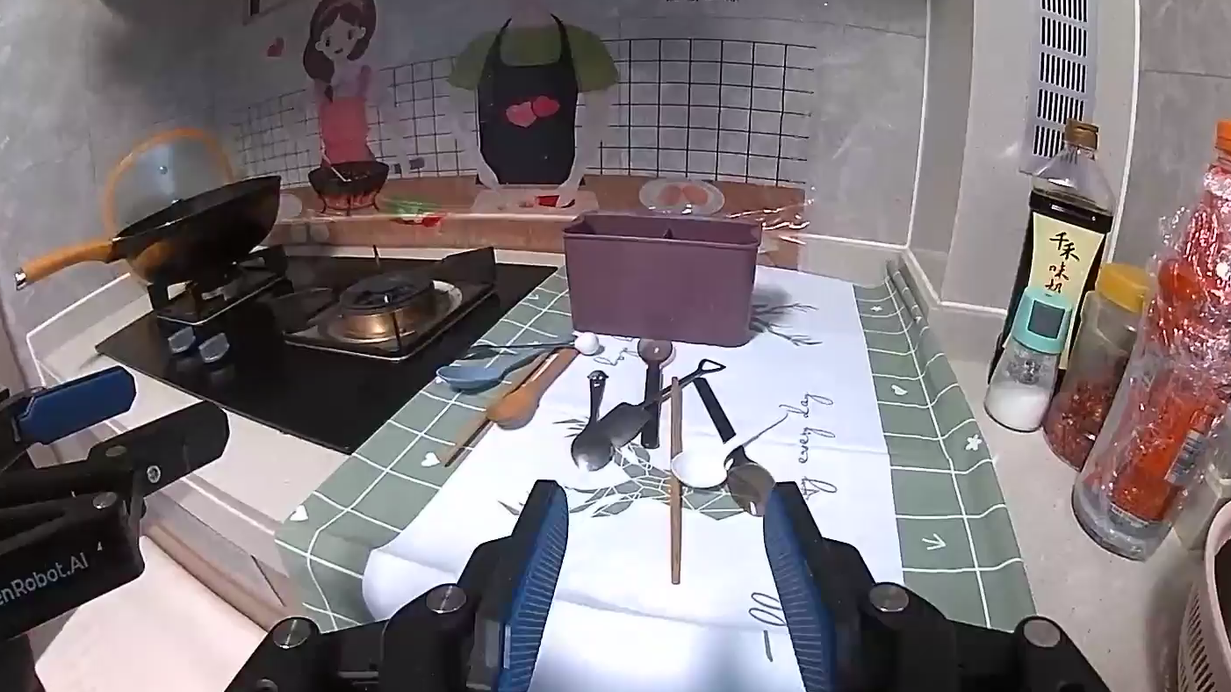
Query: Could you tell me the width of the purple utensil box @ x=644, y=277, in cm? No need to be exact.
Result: 18 centimetres or so.
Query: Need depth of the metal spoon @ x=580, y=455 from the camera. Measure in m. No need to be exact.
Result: The depth is 0.38 metres.
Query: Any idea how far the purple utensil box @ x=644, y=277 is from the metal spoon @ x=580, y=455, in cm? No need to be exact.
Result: Roughly 20 centimetres in a straight line.
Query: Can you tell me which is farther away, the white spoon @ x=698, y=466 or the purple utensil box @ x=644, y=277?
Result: The purple utensil box, I'd say.
